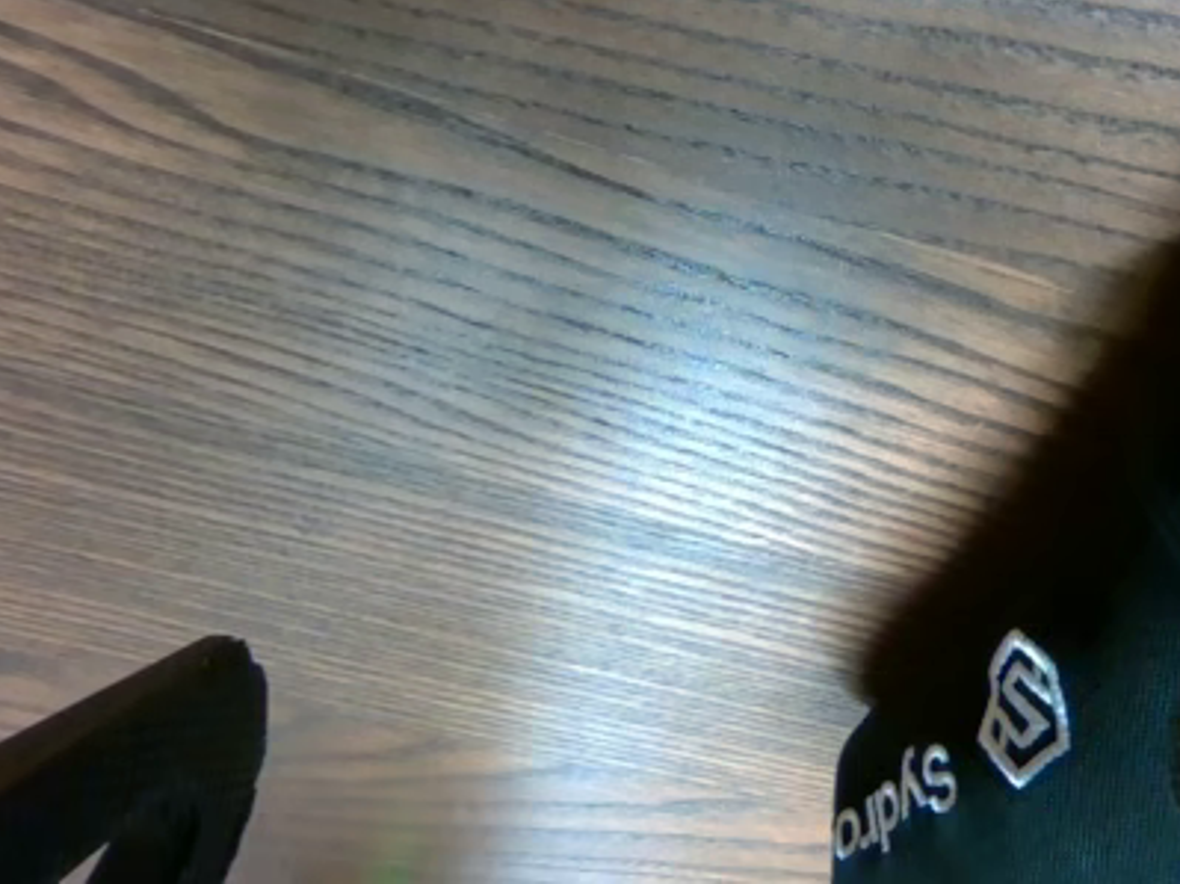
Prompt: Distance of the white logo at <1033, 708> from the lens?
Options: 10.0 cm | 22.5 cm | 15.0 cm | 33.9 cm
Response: 15.0 cm

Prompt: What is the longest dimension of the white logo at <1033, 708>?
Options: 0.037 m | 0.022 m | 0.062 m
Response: 0.022 m

